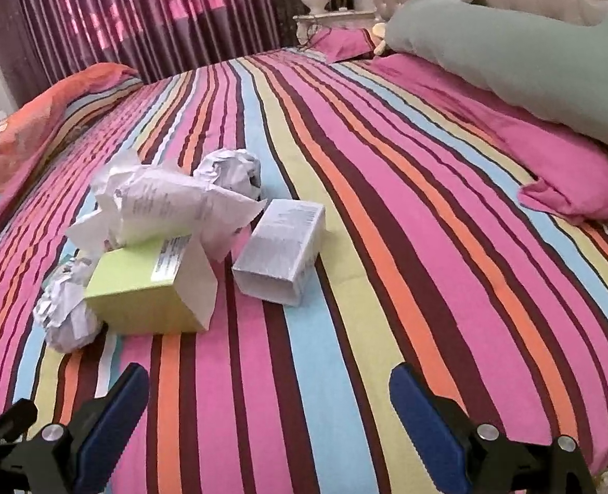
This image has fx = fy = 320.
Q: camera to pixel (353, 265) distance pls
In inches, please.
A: 9.9
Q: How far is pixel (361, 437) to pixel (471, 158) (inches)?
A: 13.7
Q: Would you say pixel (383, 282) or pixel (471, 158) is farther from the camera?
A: pixel (471, 158)
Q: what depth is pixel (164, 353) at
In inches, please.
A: 8.3
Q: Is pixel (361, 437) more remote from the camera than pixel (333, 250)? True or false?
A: False.
